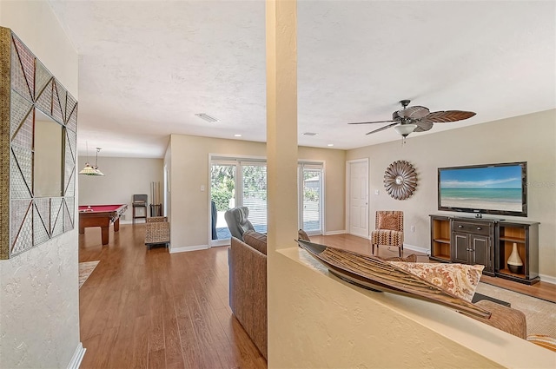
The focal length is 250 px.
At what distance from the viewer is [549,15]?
5.22ft

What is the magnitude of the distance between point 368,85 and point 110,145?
658 cm

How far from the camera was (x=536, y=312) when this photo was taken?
8.68ft

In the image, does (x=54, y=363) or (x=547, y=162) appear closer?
(x=54, y=363)

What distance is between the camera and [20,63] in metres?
1.13

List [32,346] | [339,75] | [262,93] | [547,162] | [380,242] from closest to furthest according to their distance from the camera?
[32,346] < [339,75] < [262,93] < [547,162] < [380,242]

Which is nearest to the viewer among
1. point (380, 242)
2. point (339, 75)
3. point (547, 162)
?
point (339, 75)

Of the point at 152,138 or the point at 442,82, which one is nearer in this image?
the point at 442,82

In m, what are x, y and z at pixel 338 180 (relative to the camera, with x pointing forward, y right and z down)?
(7.12, 1.69, -0.12)

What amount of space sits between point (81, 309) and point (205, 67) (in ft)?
9.22

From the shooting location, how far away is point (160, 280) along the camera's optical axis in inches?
139

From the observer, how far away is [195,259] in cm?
462

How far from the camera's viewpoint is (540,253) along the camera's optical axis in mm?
3564

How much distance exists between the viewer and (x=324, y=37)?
6.05 feet

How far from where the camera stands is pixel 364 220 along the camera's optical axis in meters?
6.59

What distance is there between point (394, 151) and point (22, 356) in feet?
20.1

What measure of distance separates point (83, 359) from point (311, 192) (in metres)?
5.61

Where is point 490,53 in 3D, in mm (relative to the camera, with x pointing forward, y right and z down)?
(2041, 1704, -1052)

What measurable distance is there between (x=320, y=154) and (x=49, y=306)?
6.16 meters

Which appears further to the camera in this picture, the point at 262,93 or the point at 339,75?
the point at 262,93

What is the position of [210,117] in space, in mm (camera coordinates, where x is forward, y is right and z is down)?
(3924, -1038, -1031)

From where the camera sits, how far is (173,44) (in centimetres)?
193

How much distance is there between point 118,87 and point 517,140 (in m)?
5.42
